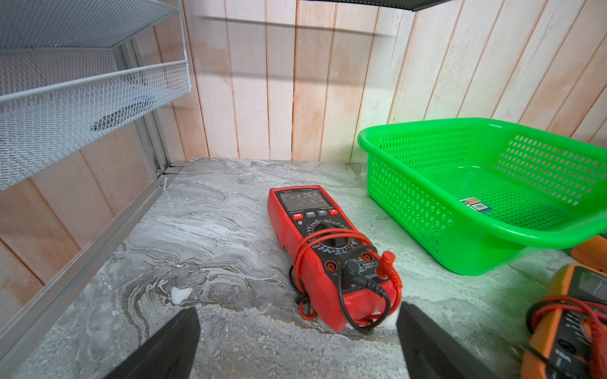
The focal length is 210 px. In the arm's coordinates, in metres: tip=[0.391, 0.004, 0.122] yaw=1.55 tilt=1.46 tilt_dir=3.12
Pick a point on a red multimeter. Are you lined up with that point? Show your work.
Red multimeter: pixel (351, 287)
Where the gripper would land if lowered straight down: below the image
Gap right in the image ≈ 0.044 m
Gap up in the image ≈ 0.051 m
Image right, in the arm's axes = (cos(yaw), sin(yaw)) = (cos(1.55), sin(1.55)) = (0.021, 1.000)
Image up, in the arm's axes = (-sin(yaw), cos(yaw)) = (-1.000, 0.021)
Move = gap right * image right + gap up * image up = 0.044 * (0.021, 1.000) + 0.051 * (-1.000, 0.021) = (-0.050, 0.045) m
New position = tip + move = (0.391, 0.004) + (-0.050, 0.045) = (0.341, 0.049) m
Distance to move = sqrt((-0.050)^2 + 0.045^2) = 0.067 m
Lined up (within 0.02 m)? 0.067 >= 0.02, so no
